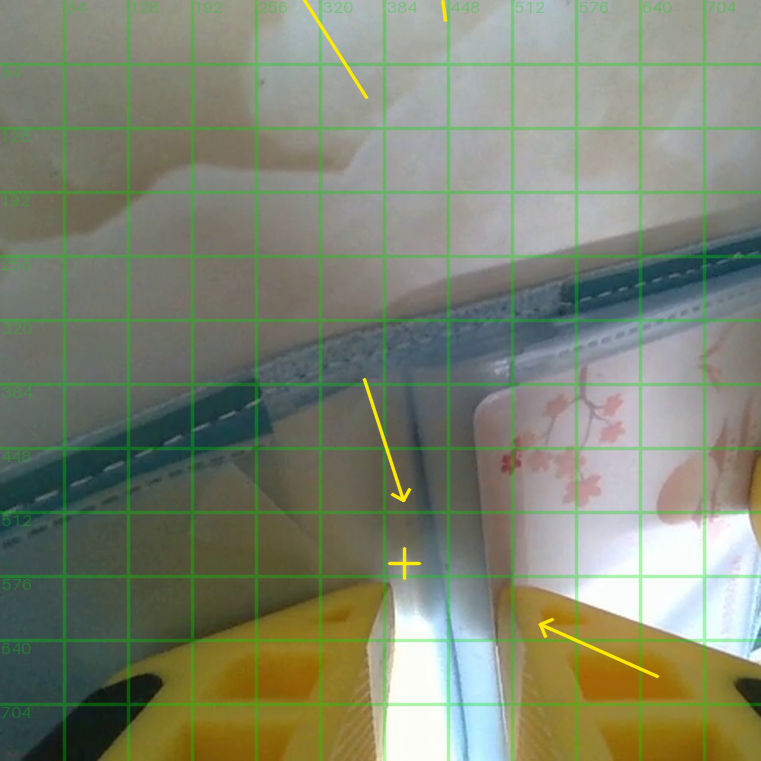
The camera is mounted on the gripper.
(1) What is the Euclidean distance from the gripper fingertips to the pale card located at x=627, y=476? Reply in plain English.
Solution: Distance is 3.4 cm.
